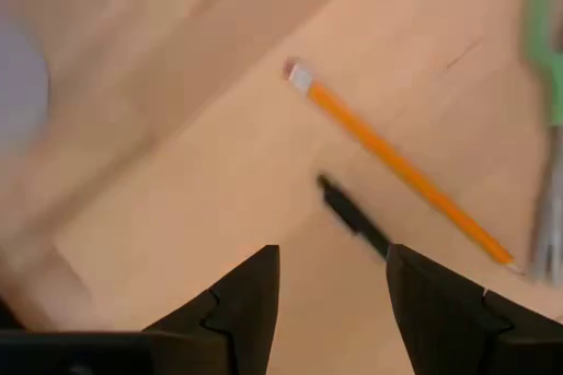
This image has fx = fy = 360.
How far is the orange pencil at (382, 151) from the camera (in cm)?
21.8
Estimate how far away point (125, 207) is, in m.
0.232
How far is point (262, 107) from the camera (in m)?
0.218
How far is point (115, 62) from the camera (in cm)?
22.2
